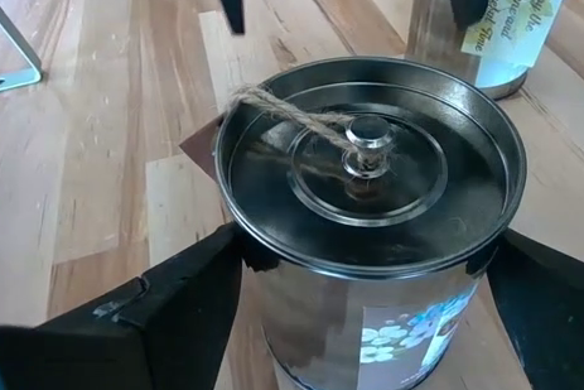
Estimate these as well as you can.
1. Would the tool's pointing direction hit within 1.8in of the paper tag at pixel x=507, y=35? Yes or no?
No
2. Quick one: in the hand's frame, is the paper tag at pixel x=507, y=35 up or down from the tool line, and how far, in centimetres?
Up 5.5cm
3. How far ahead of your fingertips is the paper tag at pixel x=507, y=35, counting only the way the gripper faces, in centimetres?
11.4cm
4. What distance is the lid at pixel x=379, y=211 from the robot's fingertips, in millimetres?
19mm
